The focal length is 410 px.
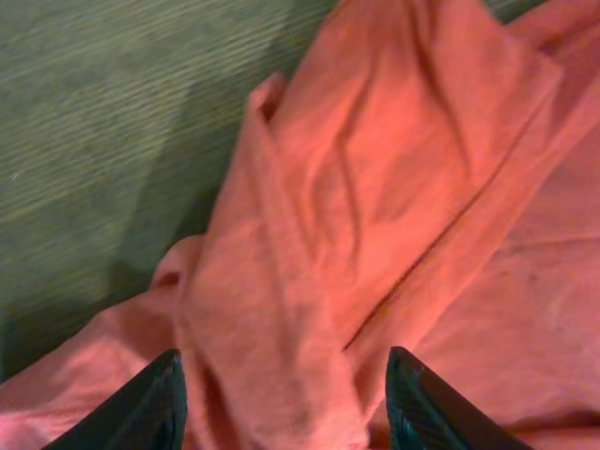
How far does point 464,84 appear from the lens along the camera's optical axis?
16.8cm

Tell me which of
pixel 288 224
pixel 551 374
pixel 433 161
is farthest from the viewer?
pixel 551 374

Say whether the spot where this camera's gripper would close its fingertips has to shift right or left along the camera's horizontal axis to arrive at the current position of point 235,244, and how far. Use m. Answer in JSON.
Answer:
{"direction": "left", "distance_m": 0.020}

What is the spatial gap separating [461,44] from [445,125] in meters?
0.03

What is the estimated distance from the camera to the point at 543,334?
198mm

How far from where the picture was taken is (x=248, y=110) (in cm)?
16.1

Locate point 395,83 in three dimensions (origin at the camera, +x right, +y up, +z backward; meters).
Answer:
(0.038, 0.057, -0.164)

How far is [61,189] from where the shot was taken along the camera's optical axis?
0.17 m

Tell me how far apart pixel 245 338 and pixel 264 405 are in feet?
0.09

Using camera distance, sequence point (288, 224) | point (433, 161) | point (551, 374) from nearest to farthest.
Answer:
point (288, 224) → point (433, 161) → point (551, 374)

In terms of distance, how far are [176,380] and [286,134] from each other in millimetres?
100

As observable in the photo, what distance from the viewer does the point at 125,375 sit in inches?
6.25

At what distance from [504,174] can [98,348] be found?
18.5cm

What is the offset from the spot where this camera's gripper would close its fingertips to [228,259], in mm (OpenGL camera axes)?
(-23, 21, -57)

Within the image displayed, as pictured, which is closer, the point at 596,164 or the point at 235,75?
the point at 235,75

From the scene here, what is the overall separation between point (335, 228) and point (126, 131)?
0.313 feet

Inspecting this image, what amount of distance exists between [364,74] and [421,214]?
0.203 ft

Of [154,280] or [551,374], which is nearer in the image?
[154,280]

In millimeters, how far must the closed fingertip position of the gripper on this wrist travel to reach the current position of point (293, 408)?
68

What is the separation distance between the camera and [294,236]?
15.2cm

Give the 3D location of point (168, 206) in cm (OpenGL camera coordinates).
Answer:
(-5.7, 0.8, -17.3)

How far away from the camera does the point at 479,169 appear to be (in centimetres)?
17.6

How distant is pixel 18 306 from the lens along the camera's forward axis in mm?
172

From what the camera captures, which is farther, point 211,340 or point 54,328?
point 54,328

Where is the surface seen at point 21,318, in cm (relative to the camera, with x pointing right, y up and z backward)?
(-12.2, -4.1, -17.3)

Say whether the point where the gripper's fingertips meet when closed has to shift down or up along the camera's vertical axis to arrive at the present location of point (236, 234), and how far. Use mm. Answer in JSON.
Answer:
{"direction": "up", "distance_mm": 30}

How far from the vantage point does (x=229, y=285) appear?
15.2 cm
